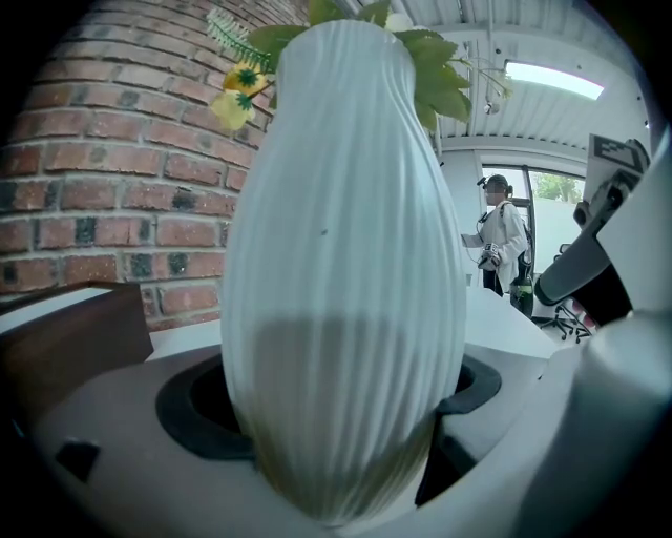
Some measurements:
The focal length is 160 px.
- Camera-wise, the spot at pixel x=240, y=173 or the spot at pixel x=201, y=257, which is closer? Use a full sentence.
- Looking at the spot at pixel x=240, y=173 and the spot at pixel x=201, y=257, what sits nearer the lens is the spot at pixel x=201, y=257.
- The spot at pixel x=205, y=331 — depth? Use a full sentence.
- From where the picture was taken, the spot at pixel x=205, y=331 is about 21.9 centimetres away.
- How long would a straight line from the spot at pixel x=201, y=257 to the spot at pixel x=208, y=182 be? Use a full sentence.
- The distance from the spot at pixel x=201, y=257 to the spot at pixel x=208, y=182 is 14.8 centimetres.
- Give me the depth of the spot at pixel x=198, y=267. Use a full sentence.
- The scene depth at the spot at pixel x=198, y=267 is 24.4 centimetres.
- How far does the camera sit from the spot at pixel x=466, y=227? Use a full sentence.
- The scene depth at the spot at pixel x=466, y=227 is 178.8 centimetres.
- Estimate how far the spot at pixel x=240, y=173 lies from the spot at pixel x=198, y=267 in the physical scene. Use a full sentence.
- The 3D distance between the spot at pixel x=198, y=267 and the spot at pixel x=240, y=173 comes to 21.6 centimetres.
